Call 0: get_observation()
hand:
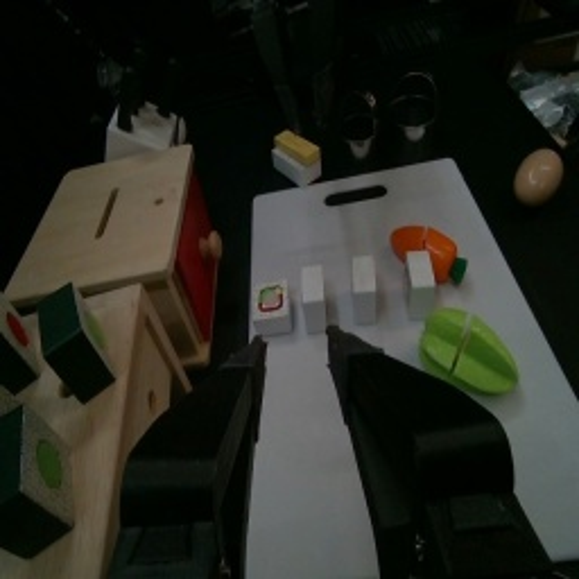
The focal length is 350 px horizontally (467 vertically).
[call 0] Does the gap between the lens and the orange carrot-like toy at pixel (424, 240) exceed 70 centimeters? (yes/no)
no

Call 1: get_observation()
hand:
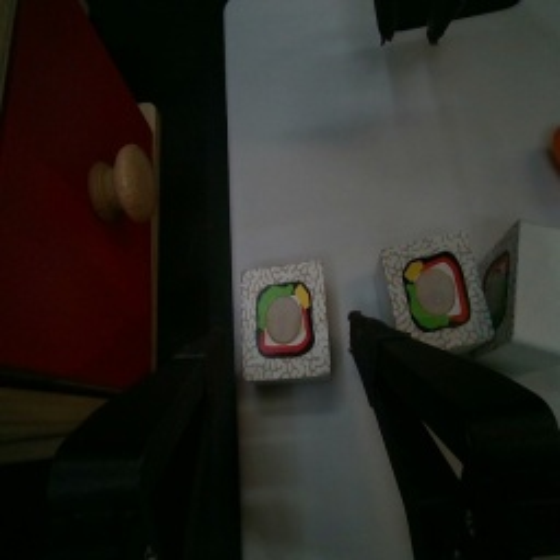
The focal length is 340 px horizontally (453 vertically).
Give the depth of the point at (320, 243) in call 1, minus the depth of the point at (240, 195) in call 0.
-33.0 centimeters

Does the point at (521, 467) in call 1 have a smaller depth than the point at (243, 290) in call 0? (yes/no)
yes

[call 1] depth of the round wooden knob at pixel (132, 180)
12.5 centimeters

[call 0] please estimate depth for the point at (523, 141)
46.9 centimeters

